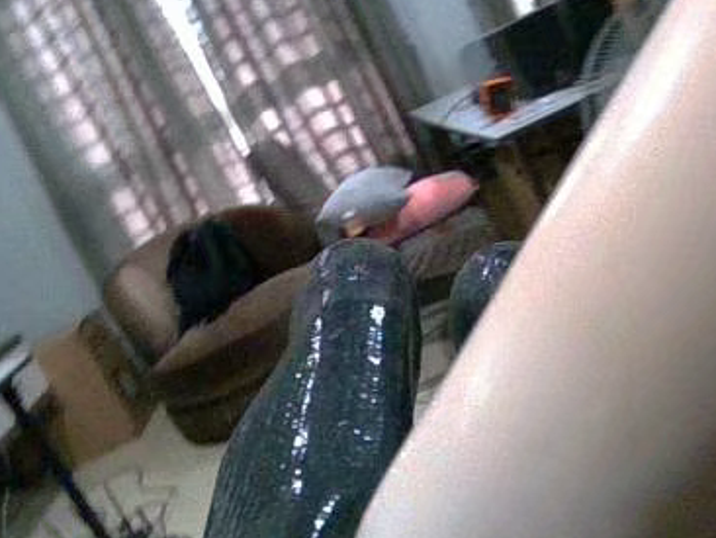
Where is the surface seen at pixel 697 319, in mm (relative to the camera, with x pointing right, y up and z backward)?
(22, -3, -51)

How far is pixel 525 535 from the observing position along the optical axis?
0.190 ft

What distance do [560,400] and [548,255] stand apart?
11 mm

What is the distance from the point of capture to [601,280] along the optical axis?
0.054 m

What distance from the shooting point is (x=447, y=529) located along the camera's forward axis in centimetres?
6.2

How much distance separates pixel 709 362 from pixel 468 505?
0.021 m

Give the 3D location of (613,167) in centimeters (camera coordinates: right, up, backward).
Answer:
(1.8, 0.7, -5.5)

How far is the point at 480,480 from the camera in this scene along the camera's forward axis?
0.198ft

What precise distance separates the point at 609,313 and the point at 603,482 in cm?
1.2

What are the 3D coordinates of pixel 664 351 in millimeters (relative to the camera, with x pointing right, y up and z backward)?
(20, -5, -52)

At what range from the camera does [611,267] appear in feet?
0.177

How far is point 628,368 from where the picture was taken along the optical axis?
0.175 ft

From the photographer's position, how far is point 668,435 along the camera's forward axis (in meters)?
0.053

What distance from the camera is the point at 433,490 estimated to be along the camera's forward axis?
6.4cm

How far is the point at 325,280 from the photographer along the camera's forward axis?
10.5 cm
